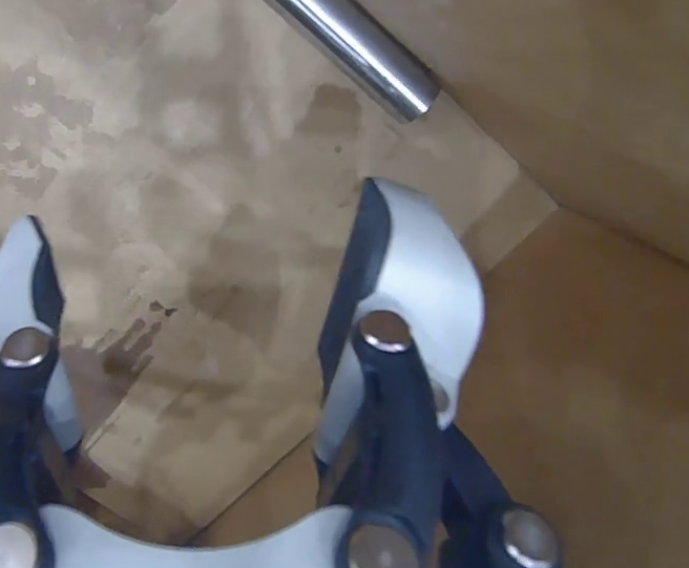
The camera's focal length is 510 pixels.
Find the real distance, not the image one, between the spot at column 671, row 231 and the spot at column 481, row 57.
Best guess: 58 millimetres.
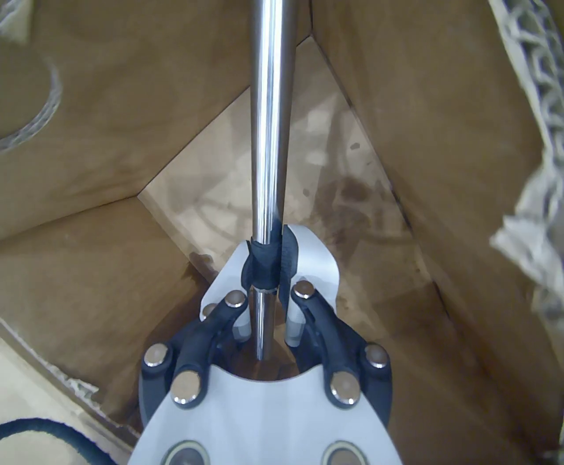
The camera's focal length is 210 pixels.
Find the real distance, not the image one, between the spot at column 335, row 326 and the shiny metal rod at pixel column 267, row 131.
Best guess: 78 millimetres.
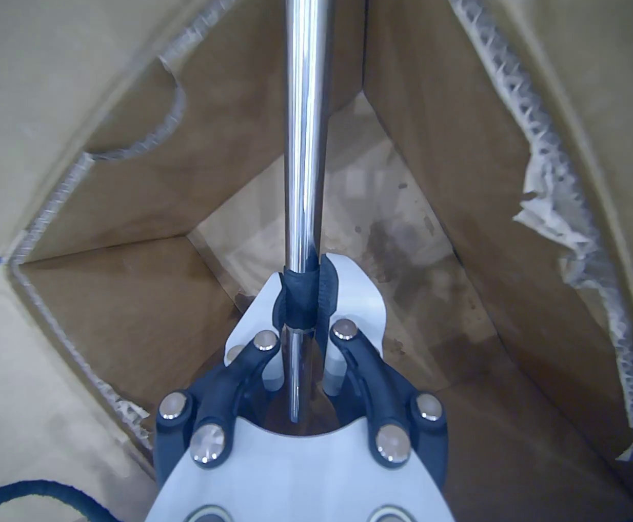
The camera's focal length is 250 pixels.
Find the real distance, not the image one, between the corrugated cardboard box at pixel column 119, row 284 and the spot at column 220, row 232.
Best guess: 103 millimetres.
